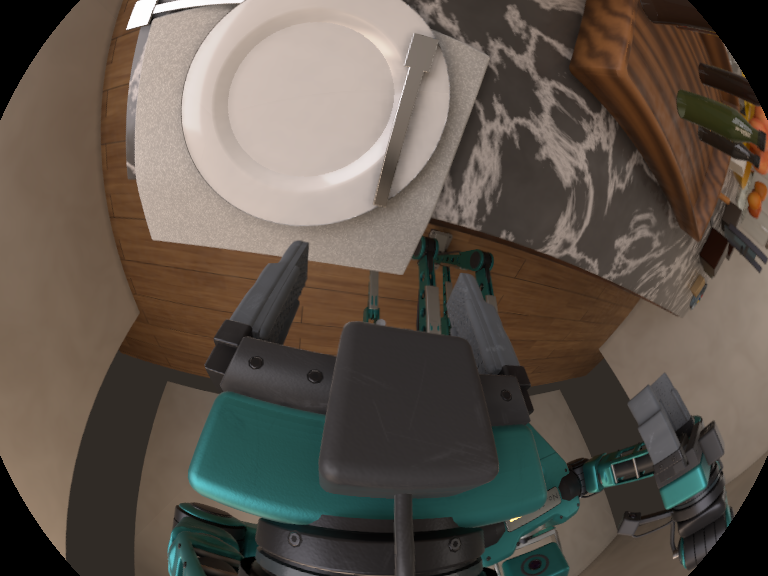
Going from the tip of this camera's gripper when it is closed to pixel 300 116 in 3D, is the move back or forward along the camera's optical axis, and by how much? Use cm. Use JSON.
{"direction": "forward", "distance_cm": 4.2}

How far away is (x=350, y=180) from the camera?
0.803ft

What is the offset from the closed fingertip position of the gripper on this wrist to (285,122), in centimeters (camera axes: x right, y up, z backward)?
(-9.7, 15.7, -4.3)

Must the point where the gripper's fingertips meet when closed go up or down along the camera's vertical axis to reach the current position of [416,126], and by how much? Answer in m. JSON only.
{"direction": "up", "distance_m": 0.153}

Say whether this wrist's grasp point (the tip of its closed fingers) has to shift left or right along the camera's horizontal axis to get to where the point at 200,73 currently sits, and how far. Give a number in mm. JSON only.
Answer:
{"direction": "left", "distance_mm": 181}

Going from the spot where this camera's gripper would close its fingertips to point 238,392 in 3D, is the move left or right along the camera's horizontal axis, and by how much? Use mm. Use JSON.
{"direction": "left", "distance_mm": 38}

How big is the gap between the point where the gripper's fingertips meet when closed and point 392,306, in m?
1.27

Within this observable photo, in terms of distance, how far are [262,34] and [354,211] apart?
0.734 ft

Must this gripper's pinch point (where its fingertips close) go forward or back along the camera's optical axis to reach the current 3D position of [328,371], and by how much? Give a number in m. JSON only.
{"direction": "back", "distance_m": 0.090}

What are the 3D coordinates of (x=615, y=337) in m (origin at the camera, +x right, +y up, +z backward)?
(3.035, -0.649, -2.278)

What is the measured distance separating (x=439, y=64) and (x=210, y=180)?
0.27 m

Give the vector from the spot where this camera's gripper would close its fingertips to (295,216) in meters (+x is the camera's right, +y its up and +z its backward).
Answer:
(-0.096, 0.071, -0.101)

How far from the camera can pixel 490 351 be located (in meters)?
0.10

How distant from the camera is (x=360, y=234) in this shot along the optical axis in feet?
1.01

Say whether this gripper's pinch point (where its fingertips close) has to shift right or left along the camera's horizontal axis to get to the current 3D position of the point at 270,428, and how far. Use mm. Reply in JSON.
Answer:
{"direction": "left", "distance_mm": 26}

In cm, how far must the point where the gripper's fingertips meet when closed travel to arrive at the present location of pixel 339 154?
15.6

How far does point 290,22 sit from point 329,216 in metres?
0.22

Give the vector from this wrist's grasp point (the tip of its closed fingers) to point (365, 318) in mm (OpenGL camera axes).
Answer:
(-68, -121, -775)

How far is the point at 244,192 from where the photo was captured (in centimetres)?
23.1

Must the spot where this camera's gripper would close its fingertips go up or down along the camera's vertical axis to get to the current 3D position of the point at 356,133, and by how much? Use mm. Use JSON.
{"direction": "up", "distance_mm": 148}
